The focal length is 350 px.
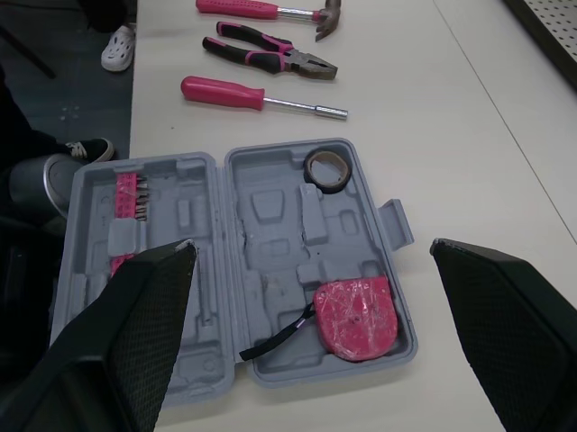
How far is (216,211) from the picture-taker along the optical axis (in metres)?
0.283

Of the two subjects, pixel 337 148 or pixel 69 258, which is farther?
pixel 337 148

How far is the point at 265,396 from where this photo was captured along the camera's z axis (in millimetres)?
234

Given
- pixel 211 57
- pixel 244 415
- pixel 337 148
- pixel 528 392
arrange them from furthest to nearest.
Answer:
pixel 211 57, pixel 337 148, pixel 244 415, pixel 528 392

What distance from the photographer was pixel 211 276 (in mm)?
259

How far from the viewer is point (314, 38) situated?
1.340ft

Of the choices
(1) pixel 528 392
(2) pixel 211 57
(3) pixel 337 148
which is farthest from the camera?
(2) pixel 211 57

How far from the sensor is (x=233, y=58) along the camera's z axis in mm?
383

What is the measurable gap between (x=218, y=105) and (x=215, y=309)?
21.2 centimetres

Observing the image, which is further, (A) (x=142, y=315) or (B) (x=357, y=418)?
(B) (x=357, y=418)

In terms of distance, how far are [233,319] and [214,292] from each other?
2.4cm

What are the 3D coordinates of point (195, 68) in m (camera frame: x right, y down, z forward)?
(-0.101, -0.165, 0.383)

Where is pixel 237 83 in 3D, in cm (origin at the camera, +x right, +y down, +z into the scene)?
(-5.3, -14.5, 37.3)

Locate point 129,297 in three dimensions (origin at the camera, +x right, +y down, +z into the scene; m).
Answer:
(-0.029, 0.015, 0.065)

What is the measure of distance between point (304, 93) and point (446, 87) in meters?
0.157

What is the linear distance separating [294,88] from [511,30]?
297 millimetres

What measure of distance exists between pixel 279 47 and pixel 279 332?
30.0 cm

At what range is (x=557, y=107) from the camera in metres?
0.372

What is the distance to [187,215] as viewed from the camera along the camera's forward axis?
0.288 metres

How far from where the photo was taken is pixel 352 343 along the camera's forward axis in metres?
0.240

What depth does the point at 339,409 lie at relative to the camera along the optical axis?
0.763 ft

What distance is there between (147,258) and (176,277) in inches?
0.40

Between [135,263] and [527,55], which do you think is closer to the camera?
[135,263]
